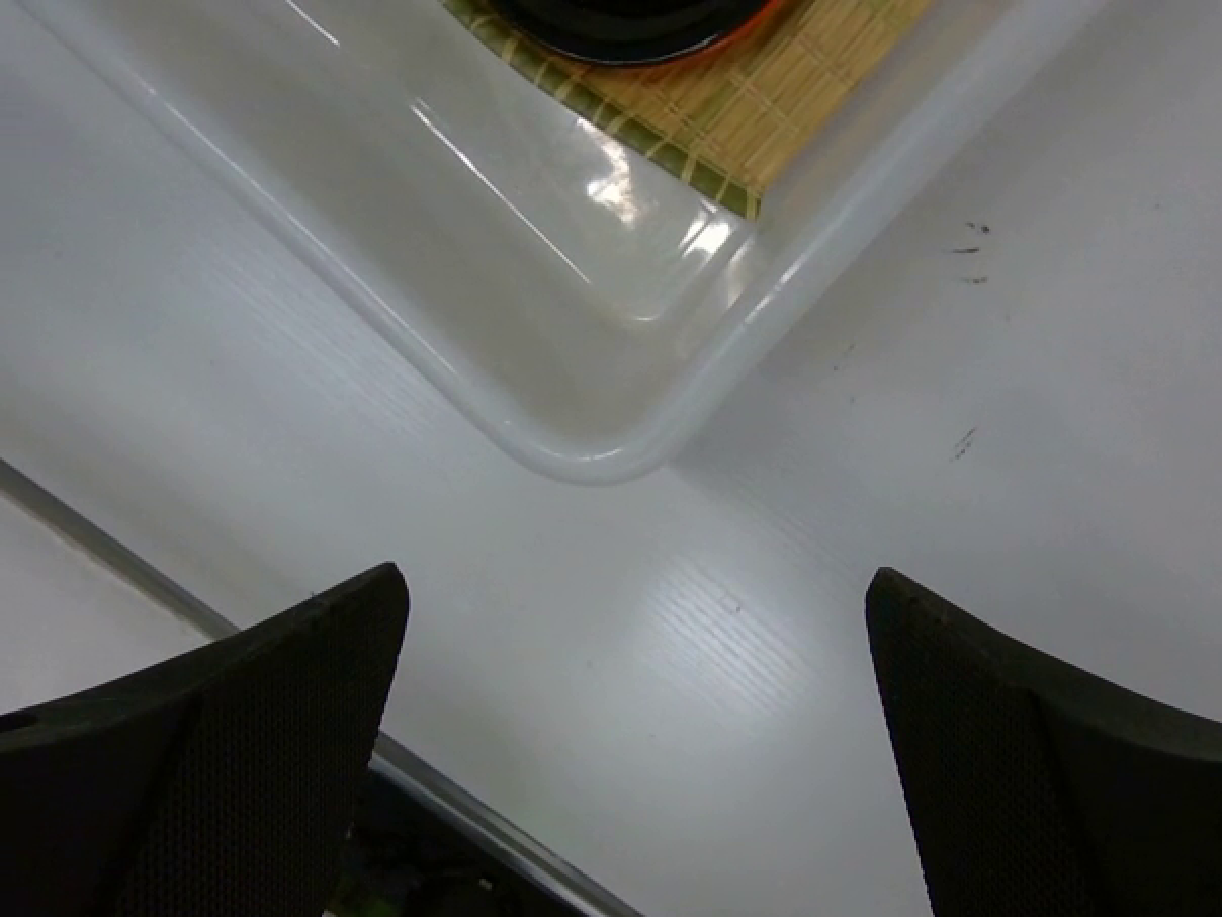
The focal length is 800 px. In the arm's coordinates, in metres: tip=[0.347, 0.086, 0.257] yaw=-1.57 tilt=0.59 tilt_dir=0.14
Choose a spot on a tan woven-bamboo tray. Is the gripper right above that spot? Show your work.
Tan woven-bamboo tray: at (790, 94)
Where the gripper would land: (683, 443)
Gap right in the image ≈ 0.033 m
Gap up in the image ≈ 0.119 m
Image right, in the arm's axes = (cos(yaw), sin(yaw)) = (cos(-1.57), sin(-1.57)) = (0.001, -1.000)
Image up, in the arm's axes = (-sin(yaw), cos(yaw)) = (1.000, 0.001)
Move = gap right · image right + gap up · image up = 0.033 · (0.001, -1.000) + 0.119 · (1.000, 0.001) = (0.119, -0.033) m
Target = tip + move = (0.347, 0.086) + (0.119, -0.033) = (0.466, 0.053) m
Length of the move = √(0.119² + (-0.033)²) = 0.123 m
Lined up (within 0.02 m)? 0.123 ≥ 0.02, so no
